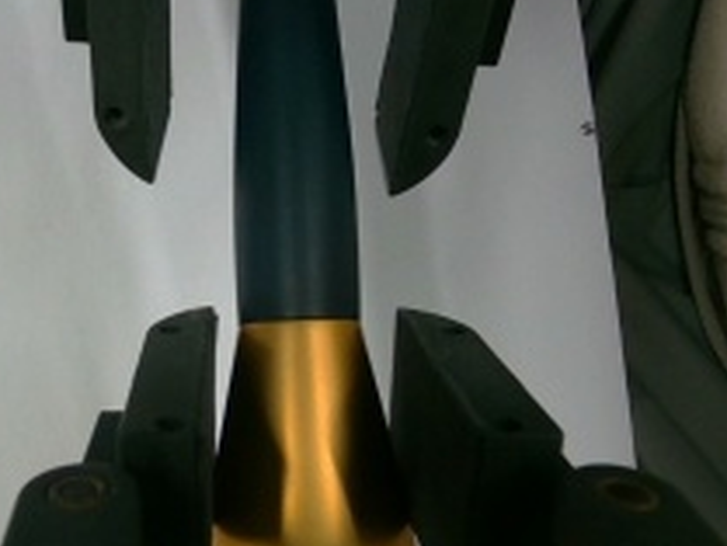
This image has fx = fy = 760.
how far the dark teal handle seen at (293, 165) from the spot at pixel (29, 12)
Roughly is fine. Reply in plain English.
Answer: Straight-line distance, the dark teal handle seen at (293, 165) to the spot at pixel (29, 12): 121 millimetres.
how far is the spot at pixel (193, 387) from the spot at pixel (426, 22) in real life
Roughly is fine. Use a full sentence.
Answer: A string stretched from the spot at pixel (426, 22) to the spot at pixel (193, 387) would measure 58 millimetres.
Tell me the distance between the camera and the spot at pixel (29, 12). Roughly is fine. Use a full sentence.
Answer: From the viewpoint of this photo, the spot at pixel (29, 12) is 171 millimetres away.
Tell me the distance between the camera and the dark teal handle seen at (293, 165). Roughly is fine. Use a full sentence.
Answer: From the lens, the dark teal handle seen at (293, 165) is about 87 millimetres away.
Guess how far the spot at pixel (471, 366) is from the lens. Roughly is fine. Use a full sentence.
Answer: The depth of the spot at pixel (471, 366) is 84 millimetres.
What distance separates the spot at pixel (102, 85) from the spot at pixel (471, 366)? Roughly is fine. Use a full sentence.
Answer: Between the spot at pixel (102, 85) and the spot at pixel (471, 366), the distance is 63 millimetres.
